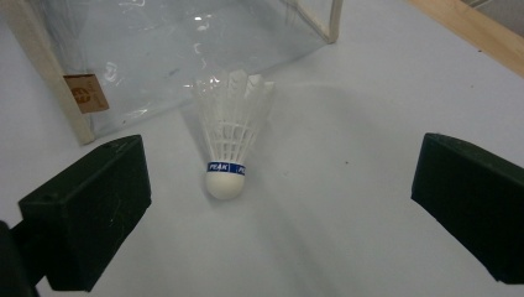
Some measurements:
Judging by the photo, is the small brown label located at (85, 93) more to the left or more to the right than the shuttlecock located at (229, 140)?
(a) left
(b) right
a
Suppose the fingers open to 3.1 cm. Is the small brown label located at (85, 93) too wide to slip between them?
(a) Yes
(b) No
b
In the photo, compared with the small brown label located at (85, 93), is the shuttlecock located at (229, 140) down or up?
(a) up
(b) down
b
